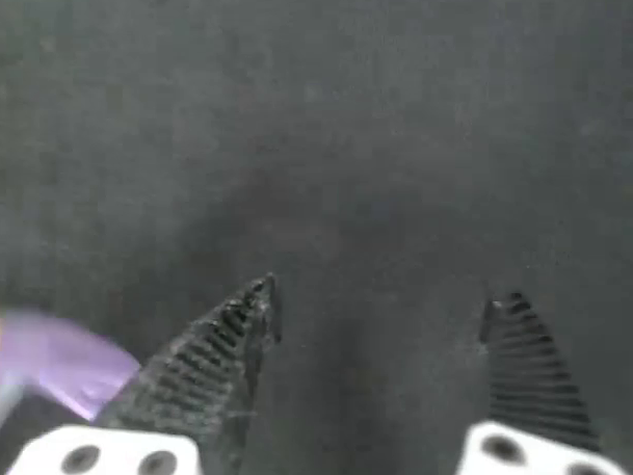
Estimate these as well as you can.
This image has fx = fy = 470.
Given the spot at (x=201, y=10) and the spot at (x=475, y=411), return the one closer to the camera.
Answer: the spot at (x=201, y=10)
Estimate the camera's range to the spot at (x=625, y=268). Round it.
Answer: 17 cm
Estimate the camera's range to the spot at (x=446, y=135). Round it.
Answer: 16 cm
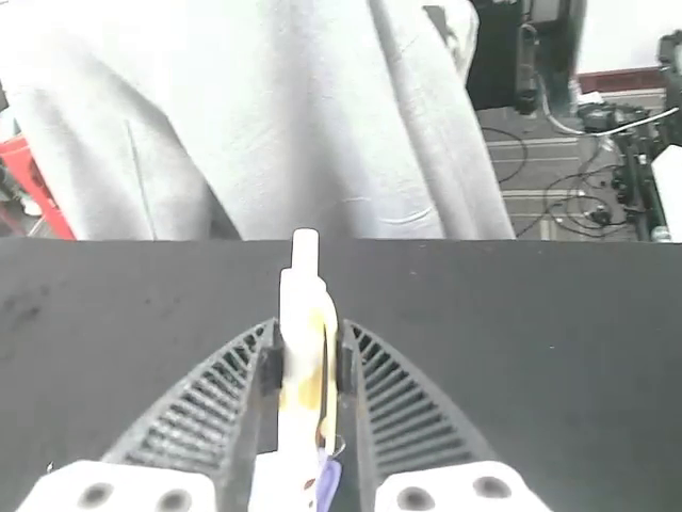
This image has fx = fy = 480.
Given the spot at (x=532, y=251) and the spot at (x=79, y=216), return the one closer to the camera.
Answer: the spot at (x=532, y=251)
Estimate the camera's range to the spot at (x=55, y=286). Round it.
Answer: 57 cm
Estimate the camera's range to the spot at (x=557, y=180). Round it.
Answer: 128 cm
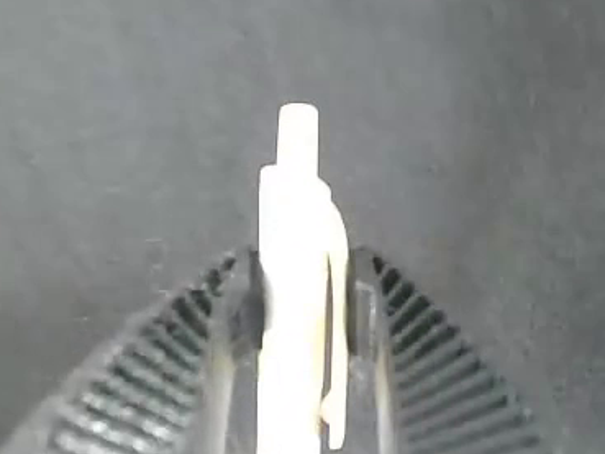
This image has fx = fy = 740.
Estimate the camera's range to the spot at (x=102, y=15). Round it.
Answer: 21 cm
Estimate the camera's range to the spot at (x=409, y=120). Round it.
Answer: 19 cm
